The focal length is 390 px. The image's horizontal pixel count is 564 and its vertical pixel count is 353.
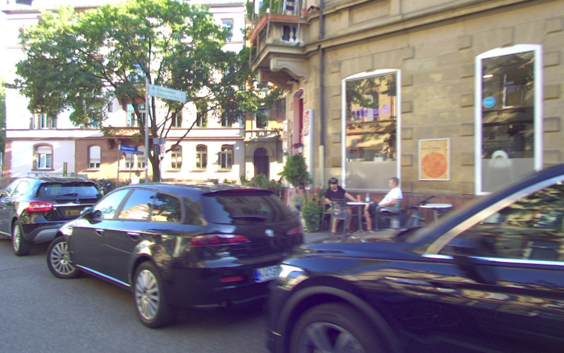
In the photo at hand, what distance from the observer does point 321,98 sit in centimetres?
1014

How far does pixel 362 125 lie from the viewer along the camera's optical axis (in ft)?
35.7

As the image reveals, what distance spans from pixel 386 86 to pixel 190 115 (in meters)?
20.6

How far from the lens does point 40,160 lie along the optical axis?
37404 millimetres

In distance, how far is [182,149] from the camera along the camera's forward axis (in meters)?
36.1

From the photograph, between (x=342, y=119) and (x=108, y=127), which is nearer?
(x=342, y=119)

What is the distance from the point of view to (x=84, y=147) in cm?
3653

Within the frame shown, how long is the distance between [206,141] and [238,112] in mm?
12963

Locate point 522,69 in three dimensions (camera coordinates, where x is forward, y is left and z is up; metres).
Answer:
(9.98, -5.94, 2.57)

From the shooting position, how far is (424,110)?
8742 mm

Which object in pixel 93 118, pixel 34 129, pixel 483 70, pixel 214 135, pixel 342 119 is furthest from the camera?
pixel 34 129

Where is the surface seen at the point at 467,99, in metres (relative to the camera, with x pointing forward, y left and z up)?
(8.20, -3.78, 1.53)

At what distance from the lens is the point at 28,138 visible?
36870 mm

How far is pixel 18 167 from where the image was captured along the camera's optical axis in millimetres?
36916

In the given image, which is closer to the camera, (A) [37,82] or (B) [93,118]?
(A) [37,82]

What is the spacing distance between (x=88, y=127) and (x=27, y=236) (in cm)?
2732

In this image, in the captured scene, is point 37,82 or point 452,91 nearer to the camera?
point 452,91

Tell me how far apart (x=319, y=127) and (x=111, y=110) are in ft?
104

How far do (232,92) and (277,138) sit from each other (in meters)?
13.8

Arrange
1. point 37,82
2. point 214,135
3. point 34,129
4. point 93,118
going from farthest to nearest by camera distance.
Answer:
1. point 34,129
2. point 214,135
3. point 93,118
4. point 37,82

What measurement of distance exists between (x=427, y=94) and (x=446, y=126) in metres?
0.82

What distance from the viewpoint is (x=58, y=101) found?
852 inches

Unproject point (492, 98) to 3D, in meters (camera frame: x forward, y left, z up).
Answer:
(7.95, -4.15, 1.50)
